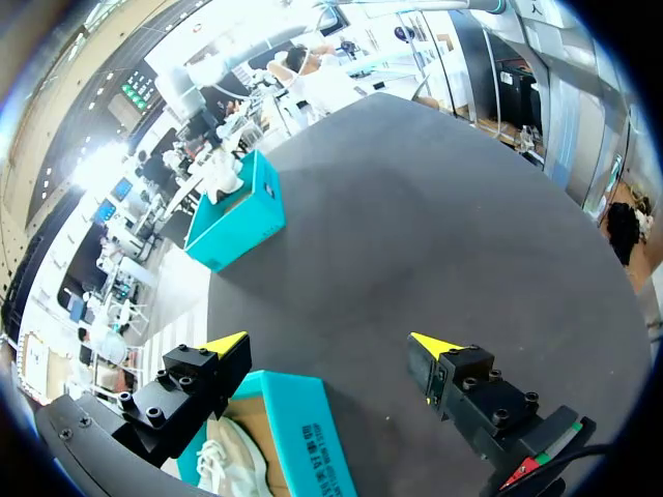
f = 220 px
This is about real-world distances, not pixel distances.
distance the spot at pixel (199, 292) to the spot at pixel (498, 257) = 258.4 centimeters
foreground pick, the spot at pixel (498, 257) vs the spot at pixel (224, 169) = the spot at pixel (498, 257)
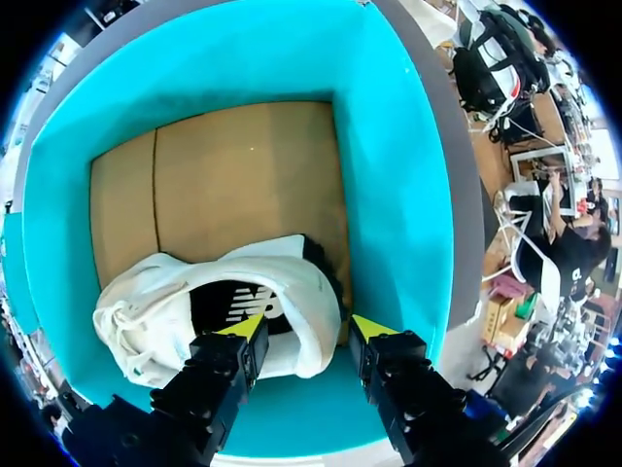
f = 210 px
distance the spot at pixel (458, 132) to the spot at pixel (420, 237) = 26.7 centimeters
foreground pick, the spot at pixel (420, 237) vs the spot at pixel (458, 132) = the spot at pixel (420, 237)
